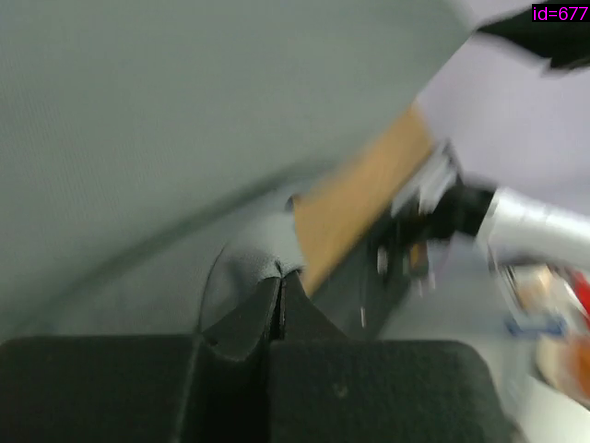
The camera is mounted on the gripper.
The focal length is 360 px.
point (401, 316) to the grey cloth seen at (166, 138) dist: 46.9 centimeters.
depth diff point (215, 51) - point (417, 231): -35.3 centimeters.
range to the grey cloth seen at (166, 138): 21.1 centimeters.
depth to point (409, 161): 69.8 centimeters.
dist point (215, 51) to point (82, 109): 8.3 centimeters.
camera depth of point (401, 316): 56.5 centimeters.
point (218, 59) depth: 22.1 centimeters.
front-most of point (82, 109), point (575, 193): Point (82, 109).
